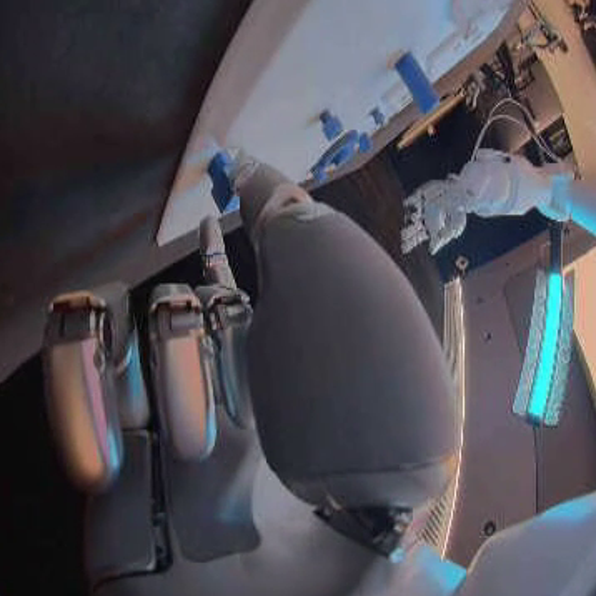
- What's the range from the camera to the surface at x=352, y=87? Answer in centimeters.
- Roughly 11.9 centimeters
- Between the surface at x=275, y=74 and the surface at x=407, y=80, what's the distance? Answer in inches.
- Roughly 4.4 inches
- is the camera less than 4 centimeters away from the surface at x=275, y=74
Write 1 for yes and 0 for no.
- 0
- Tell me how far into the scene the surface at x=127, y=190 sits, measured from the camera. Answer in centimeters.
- Roughly 9.1 centimeters
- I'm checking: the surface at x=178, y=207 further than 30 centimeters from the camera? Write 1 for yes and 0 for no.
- 0
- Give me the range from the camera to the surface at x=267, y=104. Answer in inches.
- Roughly 3.4 inches
